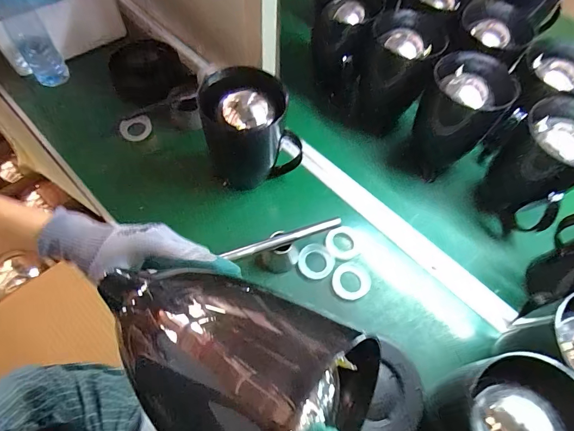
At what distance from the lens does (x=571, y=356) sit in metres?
0.403

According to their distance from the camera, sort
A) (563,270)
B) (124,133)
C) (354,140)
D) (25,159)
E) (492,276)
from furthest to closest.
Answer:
(354,140), (124,133), (492,276), (563,270), (25,159)

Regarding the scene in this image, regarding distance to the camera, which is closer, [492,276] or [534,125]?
[534,125]

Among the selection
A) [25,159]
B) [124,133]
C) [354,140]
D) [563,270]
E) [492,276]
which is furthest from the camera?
[354,140]

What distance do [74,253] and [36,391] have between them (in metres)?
0.189

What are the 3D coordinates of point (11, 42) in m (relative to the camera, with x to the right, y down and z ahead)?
(-0.523, -0.328, 0.675)

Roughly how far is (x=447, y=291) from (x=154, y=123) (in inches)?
24.43

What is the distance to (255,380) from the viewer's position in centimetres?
24.2

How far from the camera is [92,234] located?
1.168 feet

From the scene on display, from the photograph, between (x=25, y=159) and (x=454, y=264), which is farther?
(x=454, y=264)

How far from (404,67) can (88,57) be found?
0.682m

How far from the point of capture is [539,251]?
23.05 inches

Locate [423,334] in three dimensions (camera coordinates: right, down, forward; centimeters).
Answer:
(21.2, 18.5, 55.2)

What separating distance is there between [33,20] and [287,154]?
1.823 ft

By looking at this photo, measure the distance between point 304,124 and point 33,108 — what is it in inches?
22.40

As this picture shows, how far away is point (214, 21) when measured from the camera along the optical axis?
806 mm

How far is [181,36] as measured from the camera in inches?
34.84

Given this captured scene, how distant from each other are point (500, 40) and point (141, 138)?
2.374 ft

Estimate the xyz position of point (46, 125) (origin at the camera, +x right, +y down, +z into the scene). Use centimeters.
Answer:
(-50.4, -18.7, 74.5)

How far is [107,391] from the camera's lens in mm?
439

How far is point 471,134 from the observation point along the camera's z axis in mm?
634

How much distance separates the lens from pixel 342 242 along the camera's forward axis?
61.8cm

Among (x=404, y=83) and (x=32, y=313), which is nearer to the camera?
(x=32, y=313)
